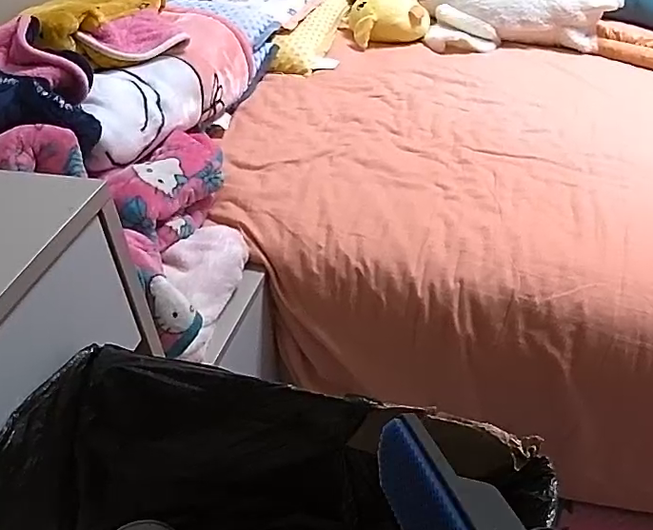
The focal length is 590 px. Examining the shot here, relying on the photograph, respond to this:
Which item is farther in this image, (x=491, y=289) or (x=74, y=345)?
(x=491, y=289)

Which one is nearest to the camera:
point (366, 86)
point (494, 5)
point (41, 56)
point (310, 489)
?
point (310, 489)

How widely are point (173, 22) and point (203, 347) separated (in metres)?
0.582

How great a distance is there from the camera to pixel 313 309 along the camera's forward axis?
839 millimetres

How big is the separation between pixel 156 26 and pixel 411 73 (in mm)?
574

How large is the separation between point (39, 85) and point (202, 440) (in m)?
0.484

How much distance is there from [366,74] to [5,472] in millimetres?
1082

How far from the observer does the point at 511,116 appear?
3.505ft

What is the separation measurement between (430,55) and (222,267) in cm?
81.4

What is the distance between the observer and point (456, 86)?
1170mm

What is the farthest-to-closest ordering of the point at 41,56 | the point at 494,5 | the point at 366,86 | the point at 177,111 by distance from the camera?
the point at 494,5 → the point at 366,86 → the point at 177,111 → the point at 41,56

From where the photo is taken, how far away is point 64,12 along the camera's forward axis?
74.3 centimetres

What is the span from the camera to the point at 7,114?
62.0cm

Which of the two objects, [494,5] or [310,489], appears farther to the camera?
[494,5]

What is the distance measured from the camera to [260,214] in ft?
2.827

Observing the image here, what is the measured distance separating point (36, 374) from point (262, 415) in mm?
173

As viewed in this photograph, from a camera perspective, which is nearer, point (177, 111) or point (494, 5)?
point (177, 111)

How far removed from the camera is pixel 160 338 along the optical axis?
0.607 m

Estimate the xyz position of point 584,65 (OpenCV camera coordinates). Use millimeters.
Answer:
(642, -464, 1250)

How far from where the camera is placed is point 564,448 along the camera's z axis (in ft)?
2.625

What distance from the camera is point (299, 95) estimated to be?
1161 millimetres

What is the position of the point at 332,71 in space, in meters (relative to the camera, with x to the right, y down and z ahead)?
(0.026, -0.423, 1.248)

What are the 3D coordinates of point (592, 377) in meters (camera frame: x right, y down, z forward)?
(0.377, 0.148, 0.744)
